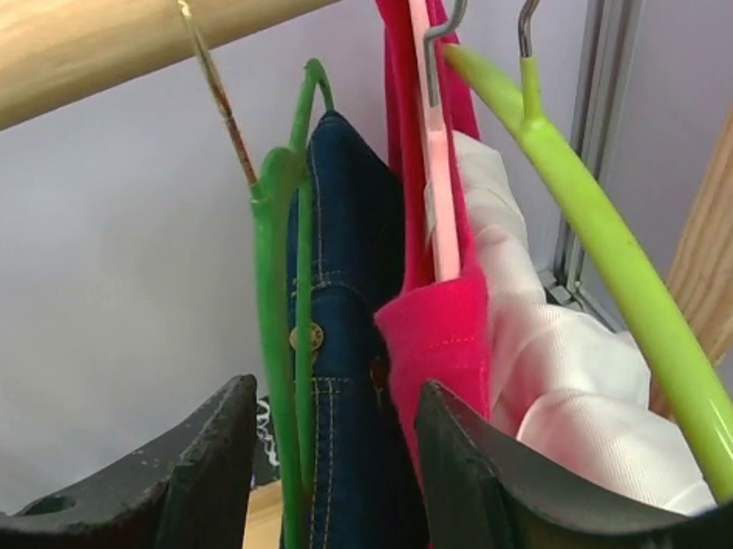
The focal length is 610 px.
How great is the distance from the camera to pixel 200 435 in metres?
0.100

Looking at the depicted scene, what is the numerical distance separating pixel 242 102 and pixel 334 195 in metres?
0.147

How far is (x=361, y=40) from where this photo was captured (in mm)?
456

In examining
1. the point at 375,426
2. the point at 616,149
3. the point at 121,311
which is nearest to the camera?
the point at 375,426

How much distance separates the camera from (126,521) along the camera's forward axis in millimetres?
61

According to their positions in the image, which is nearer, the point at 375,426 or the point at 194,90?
the point at 375,426

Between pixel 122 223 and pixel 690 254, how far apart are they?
0.392 m

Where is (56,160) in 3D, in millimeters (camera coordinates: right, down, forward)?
(-214, -79, 411)

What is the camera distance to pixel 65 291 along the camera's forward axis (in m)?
0.488

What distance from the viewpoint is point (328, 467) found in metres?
0.254

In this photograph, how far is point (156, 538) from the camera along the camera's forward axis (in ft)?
0.223

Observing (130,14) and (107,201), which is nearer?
(130,14)

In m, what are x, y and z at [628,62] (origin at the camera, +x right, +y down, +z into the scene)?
(0.225, -0.181, 0.541)

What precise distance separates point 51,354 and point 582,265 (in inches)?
23.68

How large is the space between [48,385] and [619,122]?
594 mm

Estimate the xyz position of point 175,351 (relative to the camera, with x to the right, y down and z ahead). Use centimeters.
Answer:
(-19.2, 7.8, 59.6)

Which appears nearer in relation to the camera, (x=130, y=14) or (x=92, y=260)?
(x=130, y=14)

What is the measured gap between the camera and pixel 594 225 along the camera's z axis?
0.155 m

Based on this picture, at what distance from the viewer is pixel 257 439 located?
2.228ft

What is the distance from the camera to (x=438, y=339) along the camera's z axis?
159 mm

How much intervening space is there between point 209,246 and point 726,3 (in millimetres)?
424

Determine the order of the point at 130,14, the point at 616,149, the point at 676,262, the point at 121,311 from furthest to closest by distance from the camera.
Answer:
the point at 616,149 > the point at 121,311 > the point at 676,262 > the point at 130,14

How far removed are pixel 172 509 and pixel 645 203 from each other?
61.7 cm
